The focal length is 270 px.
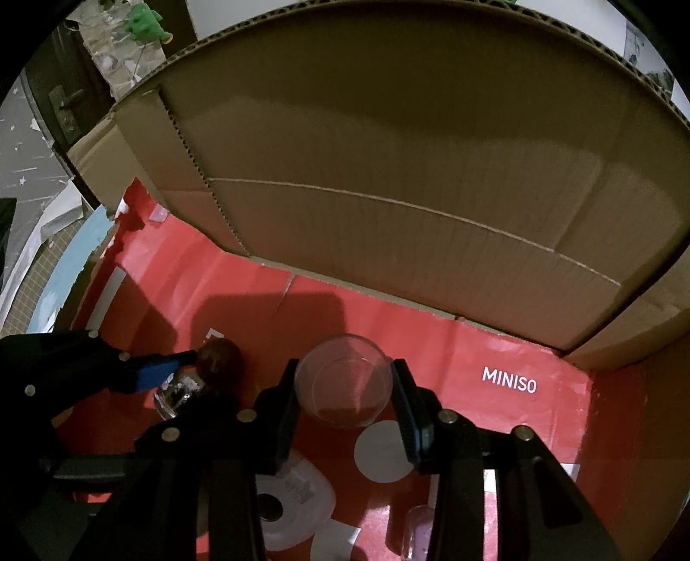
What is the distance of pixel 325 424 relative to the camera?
0.091 meters

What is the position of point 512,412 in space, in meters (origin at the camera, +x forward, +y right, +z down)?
(0.109, 0.087, 0.059)

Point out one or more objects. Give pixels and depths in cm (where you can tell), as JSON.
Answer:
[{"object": "white container", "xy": [293, 505], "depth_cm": 8.0}, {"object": "clear plastic cup", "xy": [345, 379]}, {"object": "red sheet", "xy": [431, 345], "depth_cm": 13.1}]

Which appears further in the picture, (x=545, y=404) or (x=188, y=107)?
(x=545, y=404)

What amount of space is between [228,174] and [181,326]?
104 millimetres

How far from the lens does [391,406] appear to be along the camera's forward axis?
120 mm

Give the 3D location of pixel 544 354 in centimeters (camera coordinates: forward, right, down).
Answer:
(11.6, 11.2, 3.1)

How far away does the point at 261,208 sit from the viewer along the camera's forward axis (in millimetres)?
122

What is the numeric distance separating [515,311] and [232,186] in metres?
0.150

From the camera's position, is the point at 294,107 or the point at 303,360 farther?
the point at 303,360

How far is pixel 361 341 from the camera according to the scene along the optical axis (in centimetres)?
10.5

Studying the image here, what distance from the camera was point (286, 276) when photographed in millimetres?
161

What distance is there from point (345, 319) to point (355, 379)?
0.051 meters

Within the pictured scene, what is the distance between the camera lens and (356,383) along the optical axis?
0.096 metres

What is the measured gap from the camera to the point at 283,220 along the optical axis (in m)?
0.125

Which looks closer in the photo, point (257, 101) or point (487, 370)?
point (257, 101)

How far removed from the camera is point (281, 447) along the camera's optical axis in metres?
0.071

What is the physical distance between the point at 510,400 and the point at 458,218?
0.324 feet
